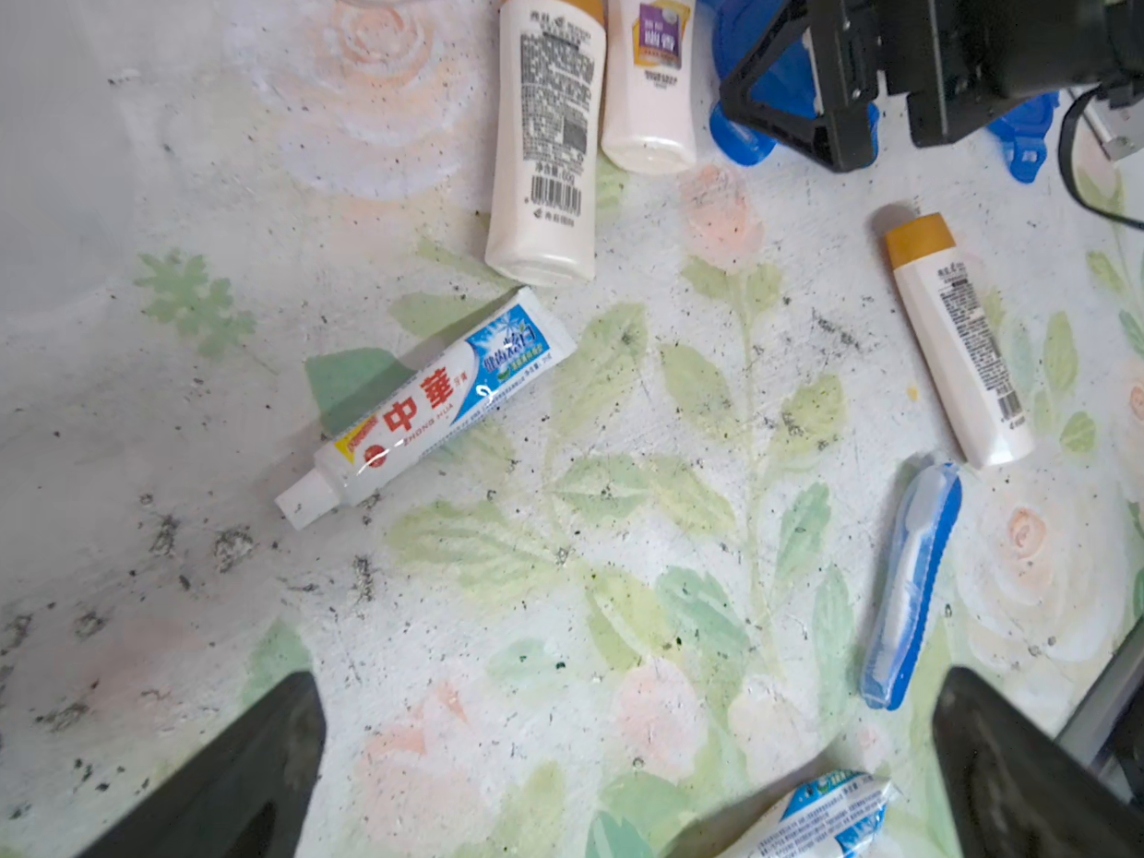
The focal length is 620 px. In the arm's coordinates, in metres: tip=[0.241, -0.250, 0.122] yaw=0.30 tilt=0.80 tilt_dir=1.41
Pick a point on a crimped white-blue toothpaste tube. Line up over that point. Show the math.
Crimped white-blue toothpaste tube: at (431, 407)
Where the gripper would land: (484, 608)
Offset right in the picture: about -0.022 m
Offset up in the picture: about 0.057 m
Picture right, in the arm's axes = (cos(yaw), sin(yaw)) = (cos(0.30), sin(0.30)) = (0.955, 0.296)
Picture up, in the arm's axes = (-sin(yaw), cos(yaw)) = (-0.296, 0.955)
Move = offset right * picture right + offset up * picture up = -0.022 * (0.955, 0.296) + 0.057 * (-0.296, 0.955) = (-0.038, 0.048) m
Goal = tip + move = (0.241, -0.250) + (-0.038, 0.048) = (0.203, -0.202) m
Distance to move = sqrt((-0.038)^2 + 0.048^2) = 0.061 m
Lined up before the move (within 0.02 m)? 0.061 >= 0.02, so no
